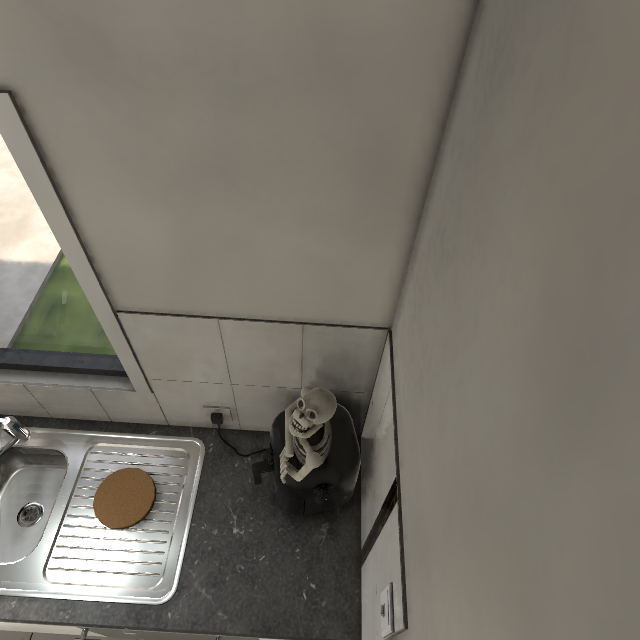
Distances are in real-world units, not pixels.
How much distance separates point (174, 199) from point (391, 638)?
904 mm

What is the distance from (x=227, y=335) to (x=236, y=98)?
0.601 metres

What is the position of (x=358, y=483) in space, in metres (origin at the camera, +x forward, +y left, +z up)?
(1.504, -0.121, -0.515)

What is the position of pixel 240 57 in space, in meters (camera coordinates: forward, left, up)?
(0.663, 0.110, 0.364)

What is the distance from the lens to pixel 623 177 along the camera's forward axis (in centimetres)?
28.2

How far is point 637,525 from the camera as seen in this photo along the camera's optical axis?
0.823 feet

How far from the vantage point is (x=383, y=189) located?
823 millimetres

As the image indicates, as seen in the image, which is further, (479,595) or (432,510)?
(432,510)

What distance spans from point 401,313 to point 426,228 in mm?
241

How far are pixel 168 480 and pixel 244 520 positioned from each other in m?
0.274

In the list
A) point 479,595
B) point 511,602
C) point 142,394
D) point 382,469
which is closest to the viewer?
point 511,602

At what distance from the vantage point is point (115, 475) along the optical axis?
146.7cm

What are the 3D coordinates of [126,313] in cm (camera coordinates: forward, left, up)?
(112.5, 45.5, 1.5)

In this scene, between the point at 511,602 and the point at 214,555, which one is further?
the point at 214,555

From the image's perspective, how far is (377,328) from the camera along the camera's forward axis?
112.7 cm

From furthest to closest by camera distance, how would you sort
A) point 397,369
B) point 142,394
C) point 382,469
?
point 142,394, point 382,469, point 397,369

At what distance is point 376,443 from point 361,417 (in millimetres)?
274

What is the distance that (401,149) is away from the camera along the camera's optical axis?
76.2 cm

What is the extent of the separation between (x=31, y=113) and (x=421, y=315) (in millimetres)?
699

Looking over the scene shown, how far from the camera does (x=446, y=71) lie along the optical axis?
2.178ft

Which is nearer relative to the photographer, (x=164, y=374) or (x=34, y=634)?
(x=164, y=374)

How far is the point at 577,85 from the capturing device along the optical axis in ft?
1.121

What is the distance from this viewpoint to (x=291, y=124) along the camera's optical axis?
737 mm
